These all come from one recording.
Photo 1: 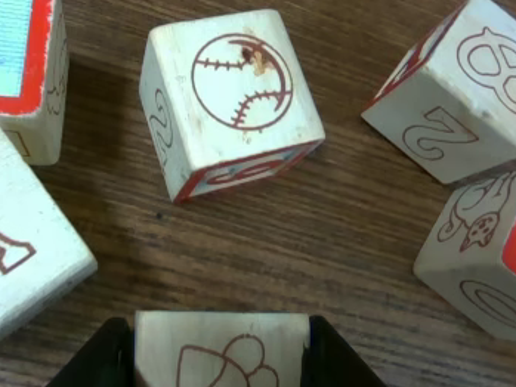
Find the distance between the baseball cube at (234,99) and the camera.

94 millimeters

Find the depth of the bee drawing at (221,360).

81 millimeters

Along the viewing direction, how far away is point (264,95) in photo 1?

96 millimeters

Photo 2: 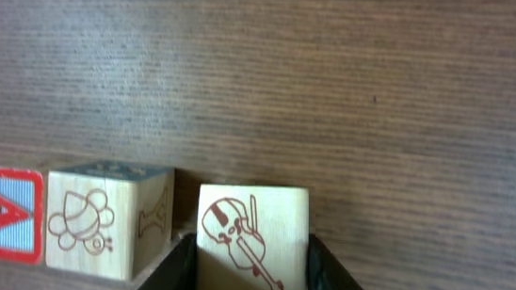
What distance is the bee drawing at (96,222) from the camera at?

90 millimeters

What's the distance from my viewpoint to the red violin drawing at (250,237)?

83 millimeters

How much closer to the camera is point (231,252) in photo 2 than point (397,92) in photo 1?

37 millimeters

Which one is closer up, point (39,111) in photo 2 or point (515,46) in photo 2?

Point (515,46) in photo 2

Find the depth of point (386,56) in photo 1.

146 millimeters

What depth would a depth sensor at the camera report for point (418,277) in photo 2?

108 millimeters

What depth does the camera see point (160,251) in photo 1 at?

114 millimeters

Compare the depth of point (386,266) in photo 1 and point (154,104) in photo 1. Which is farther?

Point (386,266) in photo 1

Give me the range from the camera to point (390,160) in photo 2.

106 millimeters

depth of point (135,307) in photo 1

110 millimeters

